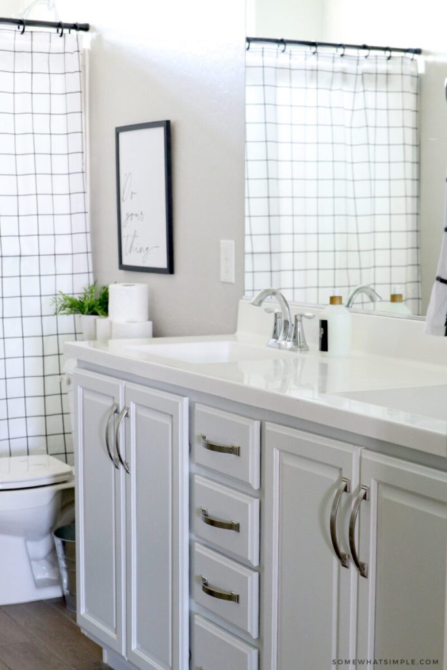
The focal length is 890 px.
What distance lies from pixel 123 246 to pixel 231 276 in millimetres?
733

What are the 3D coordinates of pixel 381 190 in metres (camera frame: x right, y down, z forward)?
(0.38, -0.35, 2.12)

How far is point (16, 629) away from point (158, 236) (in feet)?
4.47

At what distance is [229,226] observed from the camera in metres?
2.70

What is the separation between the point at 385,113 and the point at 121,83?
4.78 ft

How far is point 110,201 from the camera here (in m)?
3.40

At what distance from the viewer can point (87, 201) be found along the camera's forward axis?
3.47 m

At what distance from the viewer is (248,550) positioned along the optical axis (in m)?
1.75

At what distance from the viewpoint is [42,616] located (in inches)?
114

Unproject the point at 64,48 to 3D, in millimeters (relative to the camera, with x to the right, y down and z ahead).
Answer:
(-606, -1090, 3375)

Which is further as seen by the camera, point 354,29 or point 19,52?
point 19,52

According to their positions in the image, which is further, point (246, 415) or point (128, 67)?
point (128, 67)

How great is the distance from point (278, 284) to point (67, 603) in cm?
131

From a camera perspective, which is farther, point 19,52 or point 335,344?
point 19,52

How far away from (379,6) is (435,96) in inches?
11.7

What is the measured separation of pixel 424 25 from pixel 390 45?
0.11m

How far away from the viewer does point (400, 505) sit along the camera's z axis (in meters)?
1.38

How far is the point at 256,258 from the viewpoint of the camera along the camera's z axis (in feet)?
8.47

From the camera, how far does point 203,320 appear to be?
113 inches

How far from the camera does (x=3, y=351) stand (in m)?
3.35

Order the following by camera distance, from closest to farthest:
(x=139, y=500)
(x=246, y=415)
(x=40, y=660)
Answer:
(x=246, y=415), (x=139, y=500), (x=40, y=660)

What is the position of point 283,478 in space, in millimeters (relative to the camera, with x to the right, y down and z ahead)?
(112, 267, 1649)

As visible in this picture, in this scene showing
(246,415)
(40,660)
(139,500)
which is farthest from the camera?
(40,660)
